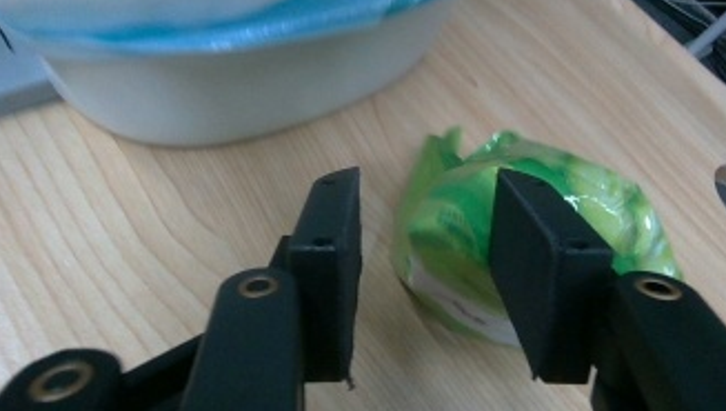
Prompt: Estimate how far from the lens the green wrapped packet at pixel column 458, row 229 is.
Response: Approx. 4.6 in

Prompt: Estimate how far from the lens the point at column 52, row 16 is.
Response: Approx. 4.5 in

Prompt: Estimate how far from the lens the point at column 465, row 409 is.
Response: Approx. 6.4 in

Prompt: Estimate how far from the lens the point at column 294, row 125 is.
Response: Approx. 7.7 in

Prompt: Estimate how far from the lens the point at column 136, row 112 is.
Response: Approx. 6.1 in

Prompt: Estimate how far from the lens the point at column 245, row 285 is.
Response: Approx. 2.9 in

